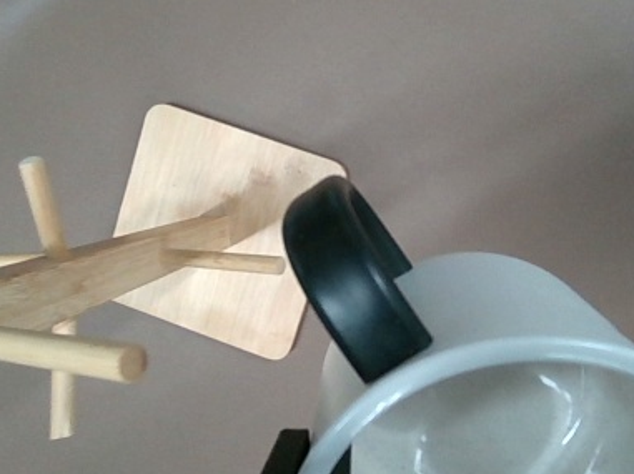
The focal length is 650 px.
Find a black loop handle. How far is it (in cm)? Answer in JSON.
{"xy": [346, 258], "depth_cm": 12.0}
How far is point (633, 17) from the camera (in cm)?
44.5
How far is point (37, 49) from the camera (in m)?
0.50
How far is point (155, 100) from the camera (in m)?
0.50
